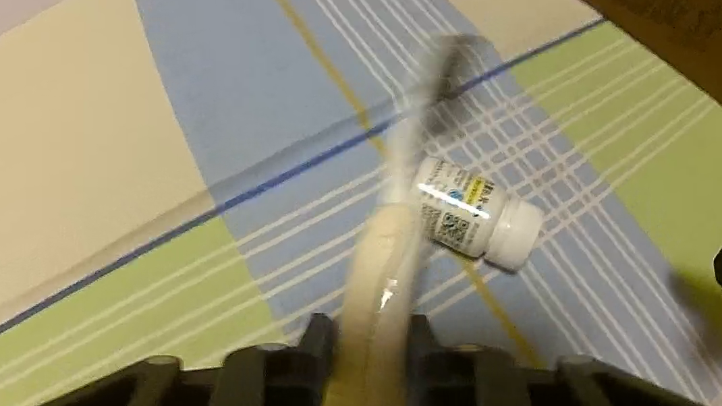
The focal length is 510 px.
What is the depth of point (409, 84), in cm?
22.0
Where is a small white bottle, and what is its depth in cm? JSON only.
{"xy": [467, 212], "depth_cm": 16.8}
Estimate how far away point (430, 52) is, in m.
0.23
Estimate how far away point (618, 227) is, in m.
0.20
